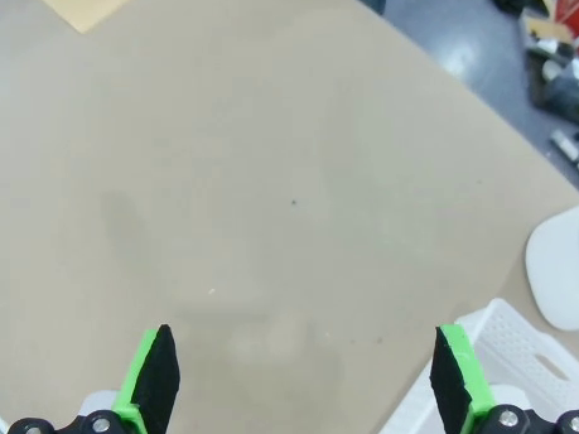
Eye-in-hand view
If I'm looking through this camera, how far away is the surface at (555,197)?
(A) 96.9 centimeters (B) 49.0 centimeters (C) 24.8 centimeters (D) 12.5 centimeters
B
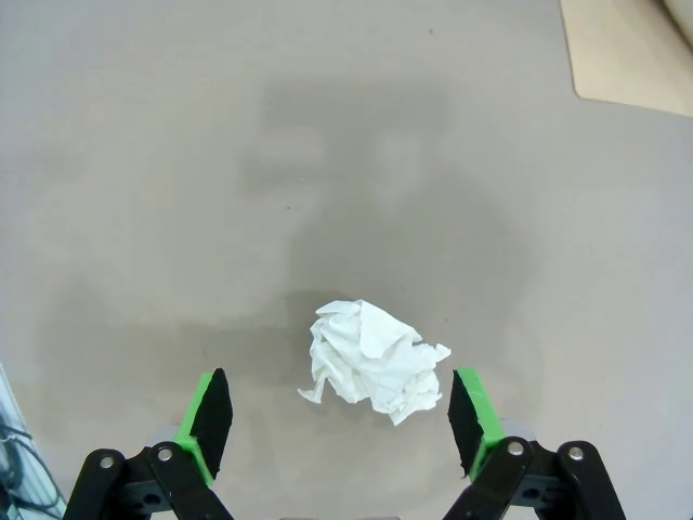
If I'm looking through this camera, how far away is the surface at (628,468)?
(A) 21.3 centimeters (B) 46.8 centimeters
A
